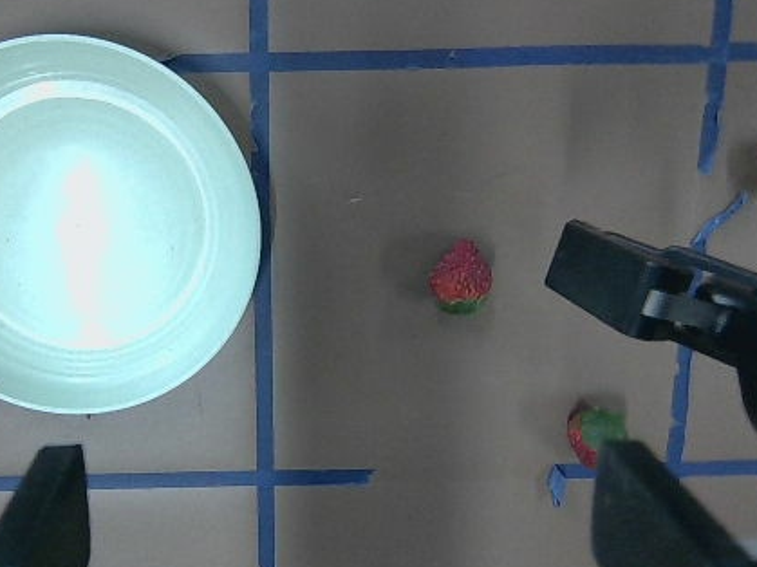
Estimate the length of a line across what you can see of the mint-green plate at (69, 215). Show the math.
True span ≈ 19.7 cm
Edges: (66, 37), (66, 412)
Span in the image = 412 - 37 = 375 px
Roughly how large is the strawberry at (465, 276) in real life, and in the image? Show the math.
True span ≈ 3.2 cm
Edges: (439, 303), (483, 260)
Span in the image = √((483 - 439)² + (303 - 260)²) = 62 px
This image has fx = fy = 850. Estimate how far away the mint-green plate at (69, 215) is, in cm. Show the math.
Distance = focal length × true span / span in the image = 850 × 19.7 / 375 = 44.7 cm
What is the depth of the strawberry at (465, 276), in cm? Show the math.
Distance = focal length × true span / span in the image = 850 × 3.2 / 62 = 43.9 cm
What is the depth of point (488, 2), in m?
0.431
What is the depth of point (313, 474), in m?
0.494
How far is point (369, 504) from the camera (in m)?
0.499
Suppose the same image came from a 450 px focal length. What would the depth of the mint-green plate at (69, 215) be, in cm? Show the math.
Distance = focal length × true span / span in the image = 450 × 19.7 / 375 = 23.6 cm
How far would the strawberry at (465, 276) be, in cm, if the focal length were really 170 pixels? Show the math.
Distance = focal length × true span / span in the image = 170 × 3.2 / 62 = 8.8 cm
